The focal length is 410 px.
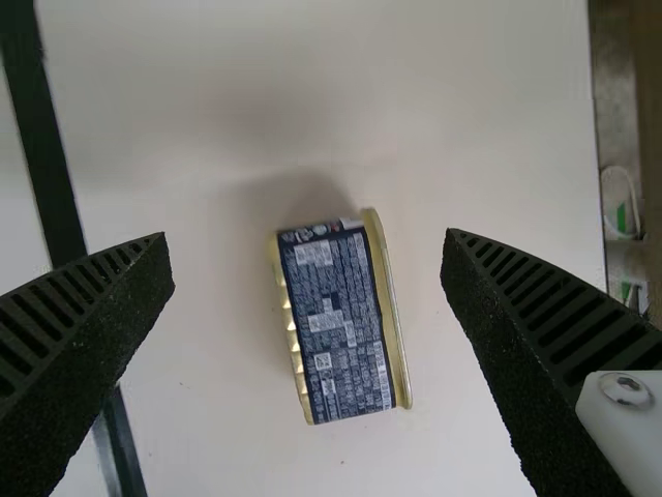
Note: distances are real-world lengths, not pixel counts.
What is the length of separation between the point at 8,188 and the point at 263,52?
0.481ft

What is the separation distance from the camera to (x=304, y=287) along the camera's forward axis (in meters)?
0.178

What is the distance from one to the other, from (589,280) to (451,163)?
0.122 m

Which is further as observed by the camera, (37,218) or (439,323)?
(439,323)

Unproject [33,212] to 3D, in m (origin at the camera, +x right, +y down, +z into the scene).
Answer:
(-0.151, -0.018, 0.204)

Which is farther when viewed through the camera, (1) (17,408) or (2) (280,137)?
(2) (280,137)

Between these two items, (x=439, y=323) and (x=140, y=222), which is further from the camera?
(x=439, y=323)

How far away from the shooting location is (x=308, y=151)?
0.734 ft

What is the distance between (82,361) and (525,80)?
0.259 m

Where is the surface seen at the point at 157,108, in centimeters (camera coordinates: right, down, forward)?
(-9.0, -7.2, 20.9)

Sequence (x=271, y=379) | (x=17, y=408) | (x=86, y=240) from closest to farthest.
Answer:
(x=17, y=408) < (x=86, y=240) < (x=271, y=379)

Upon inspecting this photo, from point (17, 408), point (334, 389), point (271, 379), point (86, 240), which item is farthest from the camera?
point (271, 379)

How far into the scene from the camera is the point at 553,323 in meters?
0.076

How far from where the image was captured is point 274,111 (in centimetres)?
21.9

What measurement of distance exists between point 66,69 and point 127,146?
4.6 centimetres

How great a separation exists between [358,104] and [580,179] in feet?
0.484

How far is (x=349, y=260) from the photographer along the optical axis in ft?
0.584

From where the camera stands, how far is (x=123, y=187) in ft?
0.688

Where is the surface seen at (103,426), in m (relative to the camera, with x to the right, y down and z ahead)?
(-0.124, 0.097, 0.219)

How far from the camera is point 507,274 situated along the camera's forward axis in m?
0.093

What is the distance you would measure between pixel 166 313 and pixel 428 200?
160mm

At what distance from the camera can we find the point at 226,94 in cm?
21.4

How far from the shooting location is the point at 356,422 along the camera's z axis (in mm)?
244
